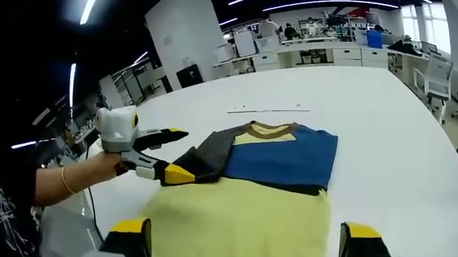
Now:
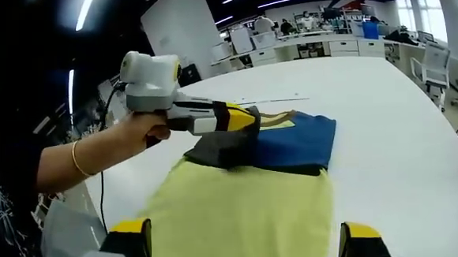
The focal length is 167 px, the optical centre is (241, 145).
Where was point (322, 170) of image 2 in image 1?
[321, 191]
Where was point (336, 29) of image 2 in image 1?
[340, 36]
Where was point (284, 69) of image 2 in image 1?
[286, 77]
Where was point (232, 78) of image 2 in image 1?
[233, 83]
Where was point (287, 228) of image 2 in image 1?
[282, 247]
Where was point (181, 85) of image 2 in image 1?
[182, 86]
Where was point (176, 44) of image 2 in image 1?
[179, 44]
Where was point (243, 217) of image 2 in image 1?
[239, 233]
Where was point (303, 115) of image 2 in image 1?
[305, 129]
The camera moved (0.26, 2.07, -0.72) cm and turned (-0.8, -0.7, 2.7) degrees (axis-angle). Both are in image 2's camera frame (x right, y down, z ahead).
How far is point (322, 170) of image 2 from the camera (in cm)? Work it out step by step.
Match in image 1: (321, 191)
Lens distortion: too large to triangulate
Depth by eye ≈ 23.4 cm
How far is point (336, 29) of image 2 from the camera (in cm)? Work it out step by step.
Match in image 1: (340, 36)
Lens distortion: too large to triangulate
Depth by eye ≈ 357.5 cm
